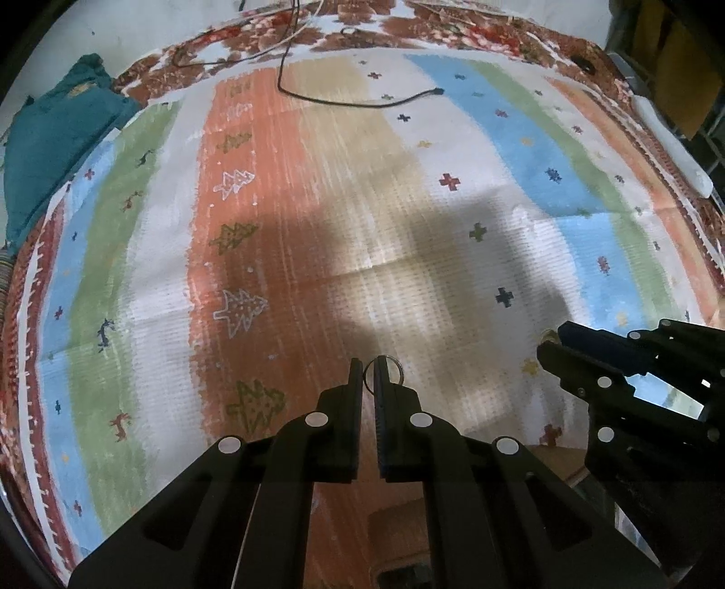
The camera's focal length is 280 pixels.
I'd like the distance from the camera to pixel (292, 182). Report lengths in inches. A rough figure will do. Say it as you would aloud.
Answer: Nine inches
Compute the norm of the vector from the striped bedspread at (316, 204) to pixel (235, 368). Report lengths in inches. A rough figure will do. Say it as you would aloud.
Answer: Six inches
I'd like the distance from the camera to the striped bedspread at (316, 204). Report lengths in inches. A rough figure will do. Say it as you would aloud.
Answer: Nine inches
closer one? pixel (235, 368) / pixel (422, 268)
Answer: Pixel (235, 368)
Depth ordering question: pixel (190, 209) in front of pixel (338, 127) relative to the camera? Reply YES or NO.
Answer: YES
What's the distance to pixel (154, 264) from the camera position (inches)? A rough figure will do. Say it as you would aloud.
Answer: Seven inches
